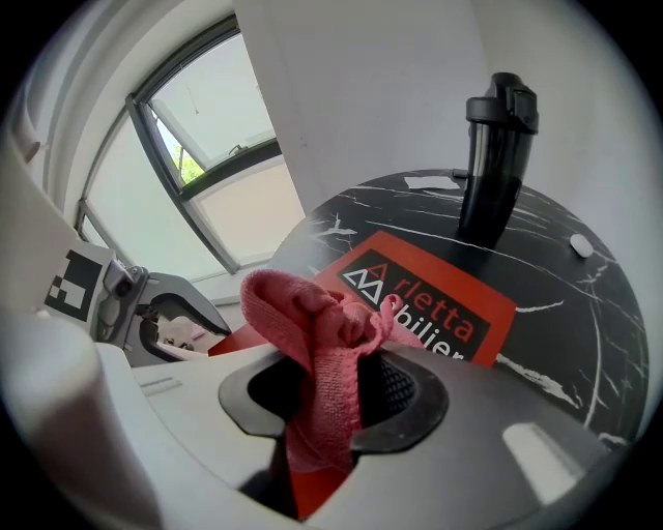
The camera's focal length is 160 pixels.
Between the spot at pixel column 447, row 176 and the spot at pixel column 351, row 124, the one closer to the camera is the spot at pixel column 447, row 176.
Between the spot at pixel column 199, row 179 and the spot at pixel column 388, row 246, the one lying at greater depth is the spot at pixel column 199, row 179.
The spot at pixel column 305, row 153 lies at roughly 22 in from the camera.
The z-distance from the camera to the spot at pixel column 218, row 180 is 34 in.
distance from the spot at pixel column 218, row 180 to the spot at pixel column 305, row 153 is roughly 30 in
